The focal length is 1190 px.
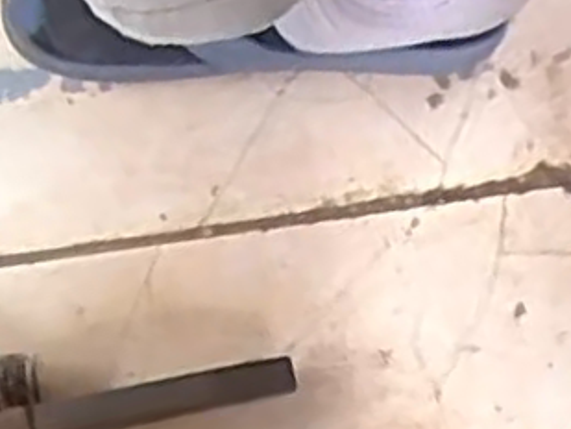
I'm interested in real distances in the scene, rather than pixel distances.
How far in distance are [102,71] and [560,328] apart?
10.26 inches

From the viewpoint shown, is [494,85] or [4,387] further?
[494,85]

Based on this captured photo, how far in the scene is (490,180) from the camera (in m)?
0.608

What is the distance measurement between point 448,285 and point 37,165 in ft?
0.710

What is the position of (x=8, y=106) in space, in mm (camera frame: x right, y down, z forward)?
(-144, -56, 610)

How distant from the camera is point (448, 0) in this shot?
1.710ft

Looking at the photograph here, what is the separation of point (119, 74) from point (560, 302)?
24.7 centimetres

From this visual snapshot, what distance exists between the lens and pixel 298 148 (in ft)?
2.001

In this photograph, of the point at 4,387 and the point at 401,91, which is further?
the point at 401,91

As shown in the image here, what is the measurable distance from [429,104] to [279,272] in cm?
11.8

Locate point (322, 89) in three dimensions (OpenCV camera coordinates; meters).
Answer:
(0.019, -0.064, 0.616)

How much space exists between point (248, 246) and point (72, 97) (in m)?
0.121

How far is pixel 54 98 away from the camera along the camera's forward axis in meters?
0.612

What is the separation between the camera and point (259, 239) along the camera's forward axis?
59.4 cm

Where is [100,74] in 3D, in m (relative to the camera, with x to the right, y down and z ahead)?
(-0.094, -0.071, 0.602)

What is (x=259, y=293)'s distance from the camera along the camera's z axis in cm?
58.8

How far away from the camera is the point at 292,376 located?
1.860 ft

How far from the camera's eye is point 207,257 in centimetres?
59.1

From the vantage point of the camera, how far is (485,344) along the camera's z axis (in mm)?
582

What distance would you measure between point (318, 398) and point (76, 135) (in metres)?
0.183
